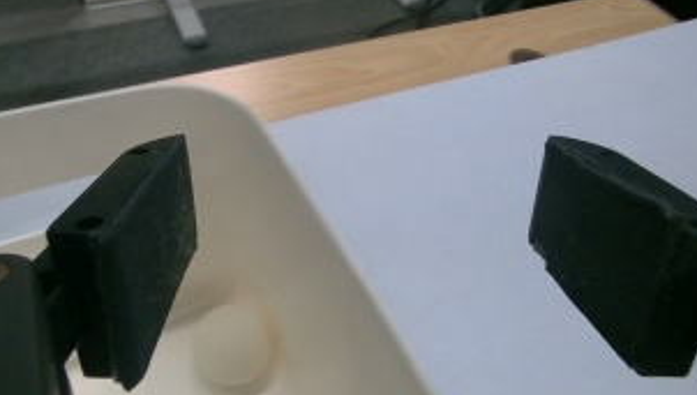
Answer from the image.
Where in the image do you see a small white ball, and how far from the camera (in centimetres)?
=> <231, 345>, 26.3 cm
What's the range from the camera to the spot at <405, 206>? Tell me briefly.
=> I'd say 35.8 cm.
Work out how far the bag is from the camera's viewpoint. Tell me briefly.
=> I can't tell, because I don't see any bag.
